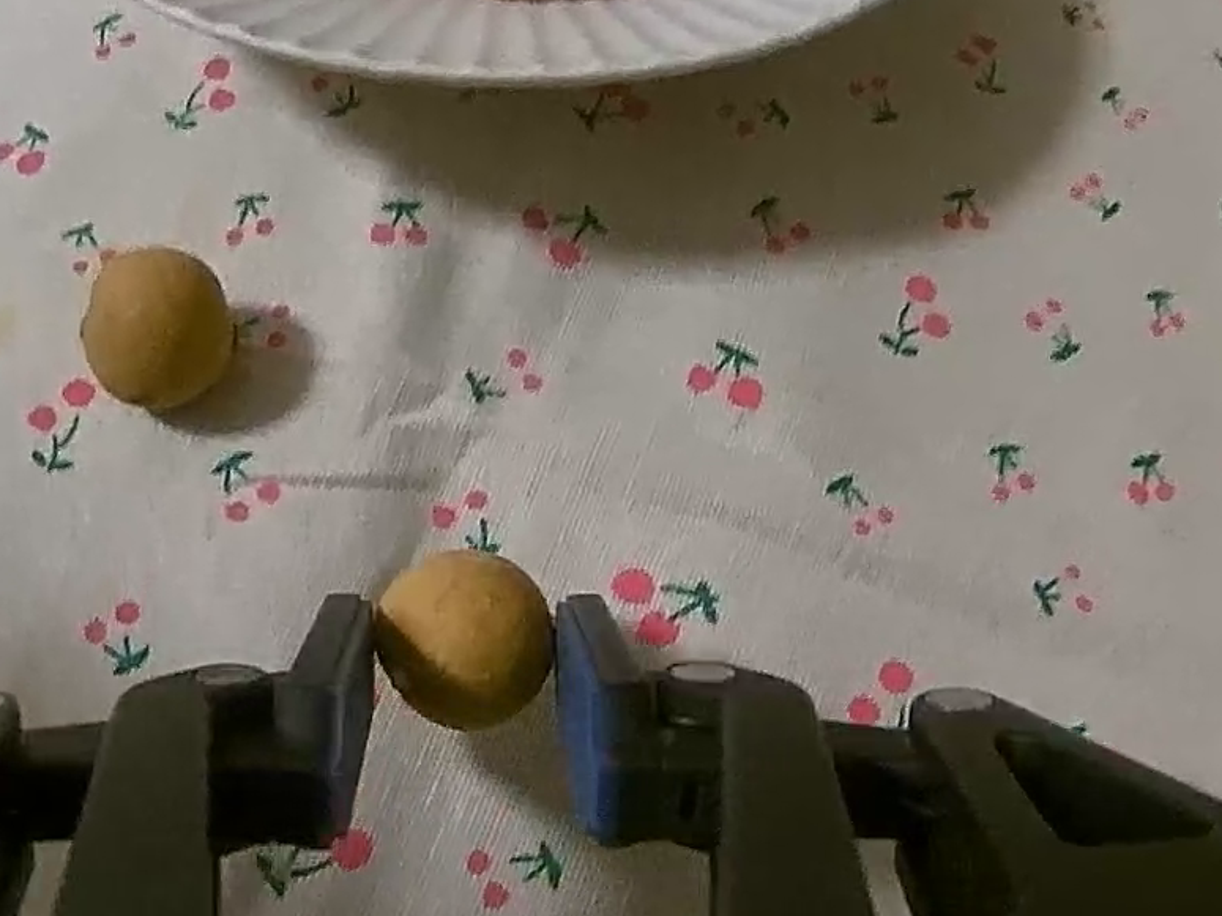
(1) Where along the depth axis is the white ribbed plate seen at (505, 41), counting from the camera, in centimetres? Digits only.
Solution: 19.7
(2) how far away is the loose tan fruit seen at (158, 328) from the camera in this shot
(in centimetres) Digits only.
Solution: 18.8
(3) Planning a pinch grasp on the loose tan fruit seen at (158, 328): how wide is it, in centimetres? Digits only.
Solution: 2.7
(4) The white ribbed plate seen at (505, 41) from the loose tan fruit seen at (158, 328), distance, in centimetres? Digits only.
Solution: 7.6
